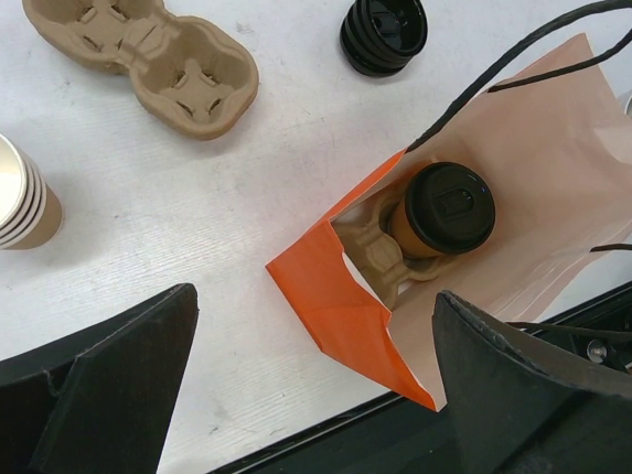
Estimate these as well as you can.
the spot at pixel <209, 62> vs the spot at pixel <138, 463> nearer camera ... spot at pixel <138, 463>
closer to viewer the spot at pixel <589, 88> vs the spot at pixel <265, 417> ... spot at pixel <589, 88>
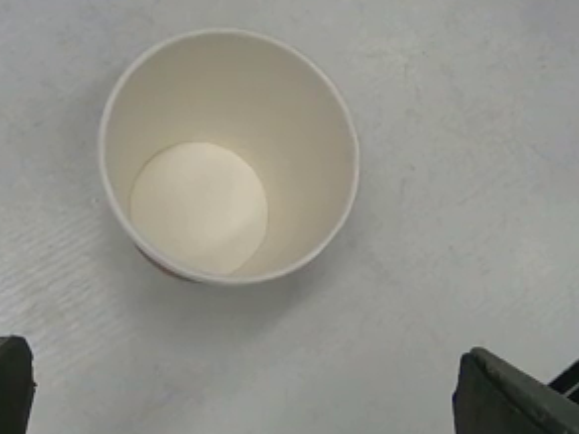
the spot at pixel <349, 322> vs the spot at pixel <534, 399> nearer camera ... spot at pixel <534, 399>
closer to viewer the spot at pixel <195, 252> vs the spot at pixel <576, 60> ... spot at pixel <195, 252>
